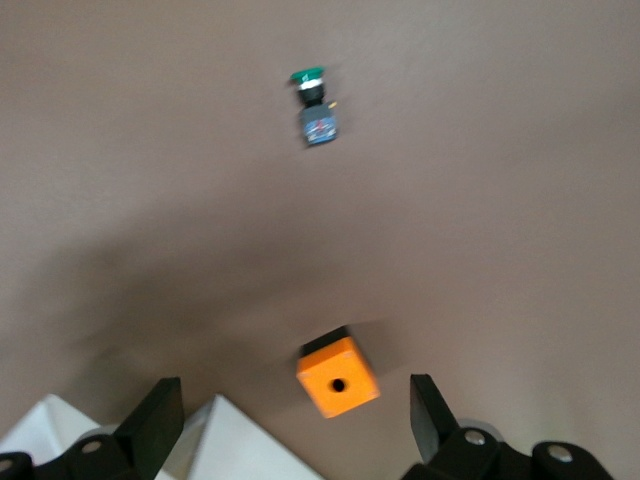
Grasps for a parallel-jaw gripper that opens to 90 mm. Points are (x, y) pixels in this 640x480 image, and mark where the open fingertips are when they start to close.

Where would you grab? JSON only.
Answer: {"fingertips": [[292, 112], [342, 99]]}

